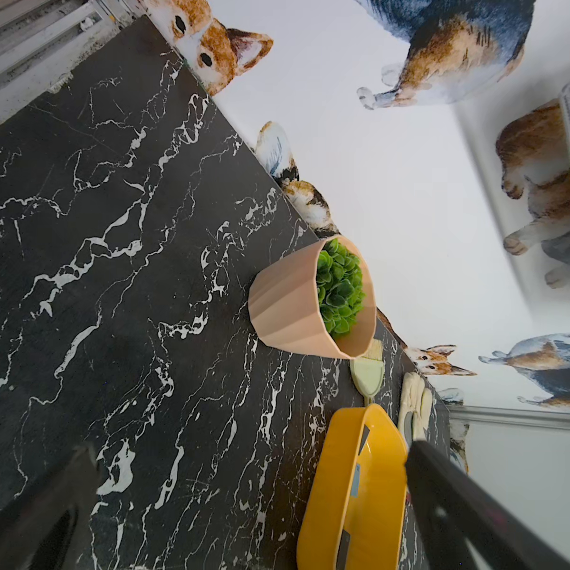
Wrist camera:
true width of the pink plant pot at pixel (285,315) (centimeters): 11.7
est. length of the pink plant pot at pixel (285,315) (centimeters): 16.5
